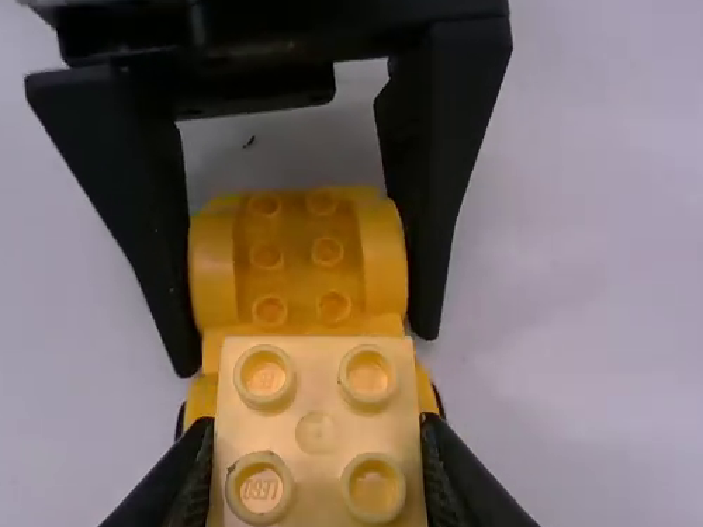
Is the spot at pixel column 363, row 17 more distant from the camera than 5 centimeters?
yep
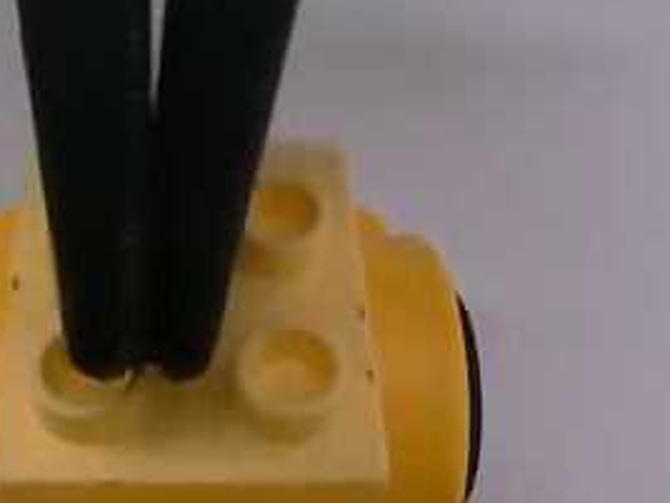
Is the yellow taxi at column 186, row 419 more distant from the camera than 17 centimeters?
nope
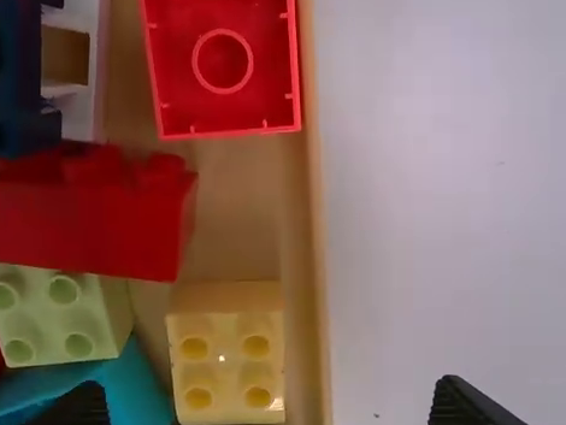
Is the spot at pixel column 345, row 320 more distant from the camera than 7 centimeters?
yep
